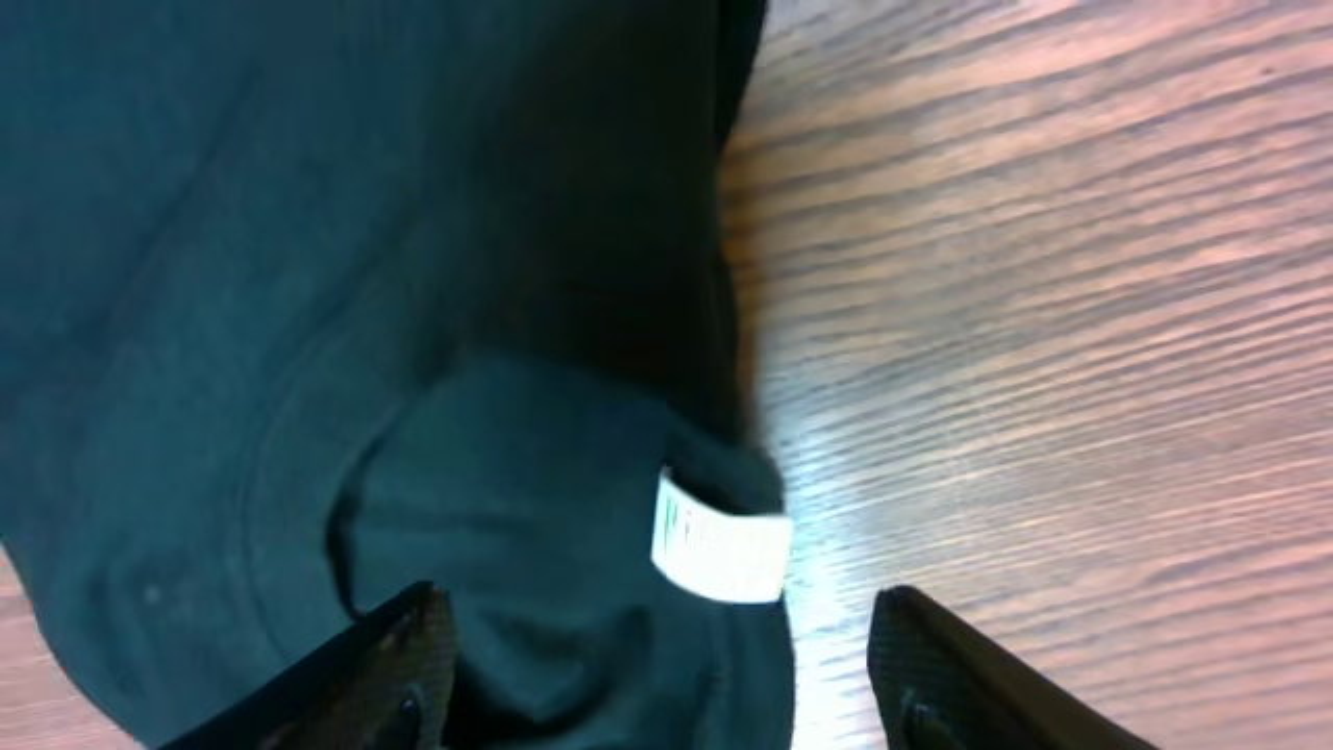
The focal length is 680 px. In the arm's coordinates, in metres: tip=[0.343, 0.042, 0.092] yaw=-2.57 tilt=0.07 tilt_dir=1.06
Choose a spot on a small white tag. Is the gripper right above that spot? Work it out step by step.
Small white tag: at (719, 553)
Going straight down, the gripper lands at: (682, 372)
Offset right in the image ≈ 0.010 m
Offset up in the image ≈ -0.027 m
Image right, in the arm's axes = (cos(yaw), sin(yaw)) = (cos(-2.57), sin(-2.57)) = (-0.841, -0.541)
Image up, in the arm's axes = (-sin(yaw), cos(yaw)) = (0.541, -0.841)
Move = offset right · image right + offset up · image up = 0.010 · (-0.841, -0.541) + (-0.027) · (0.541, -0.841) = (-0.023, 0.017) m
Target = tip + move = (0.343, 0.042) + (-0.023, 0.017) = (0.320, 0.059) m
Length of the move = √((-0.023)² + 0.017²) = 0.029 m
Lined up (within 0.02 m)? 0.029 ≥ 0.02, so no
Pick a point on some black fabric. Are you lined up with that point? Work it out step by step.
Black fabric: at (367, 326)
Going straight down, the gripper lands at: (682, 372)
Offset right in the image ≈ -0.080 m
Offset up in the image ≈ 0.006 m
Image right, in the arm's axes = (cos(yaw), sin(yaw)) = (cos(-2.57), sin(-2.57)) = (-0.841, -0.541)
Image up, in the arm's axes = (-sin(yaw), cos(yaw)) = (0.541, -0.841)
Move = offset right · image right + offset up · image up = -0.080 · (-0.841, -0.541) + 0.006 · (0.541, -0.841) = (0.071, 0.038) m
Target = tip + move = (0.343, 0.042) + (0.071, 0.038) = (0.414, 0.080) m
Length of the move = √(0.071² + 0.038²) = 0.081 m
Lined up (within 0.02 m)? 0.081 ≥ 0.02, so no
